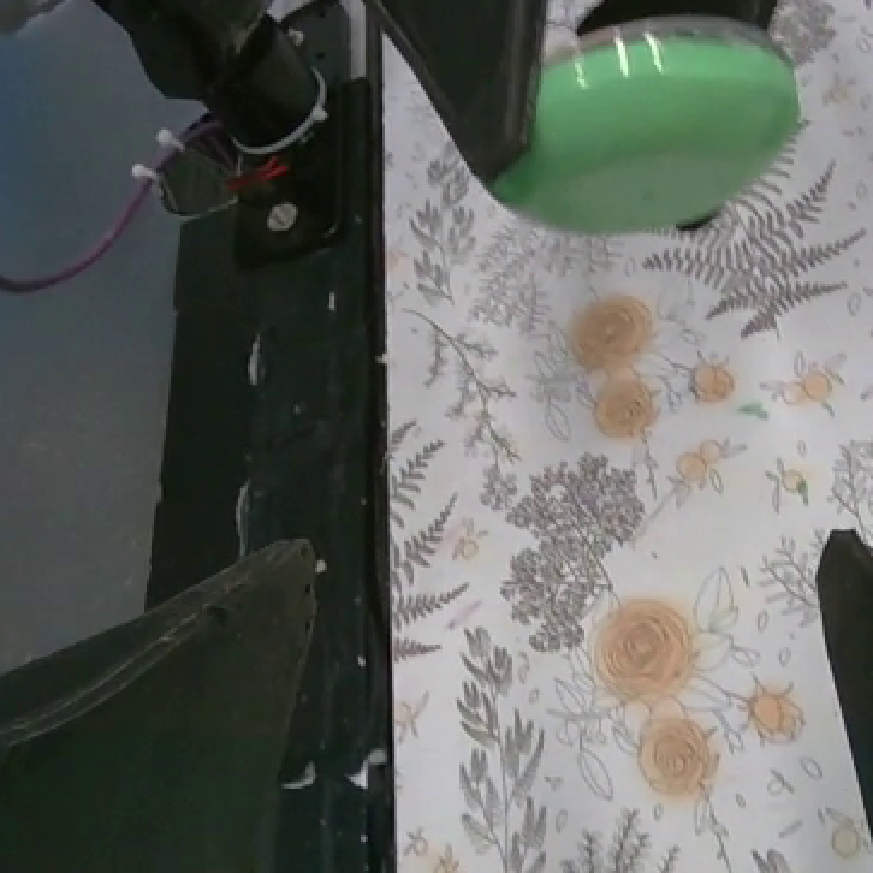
**How far do I shift left or right to line up with the green dish at (667, 111)? Give it in cm.**
1.9 cm to the right, roughly.

**What's the z-distance of the green dish at (667, 111) from the camera? Give it in cm.**
Maybe 18.3 cm.

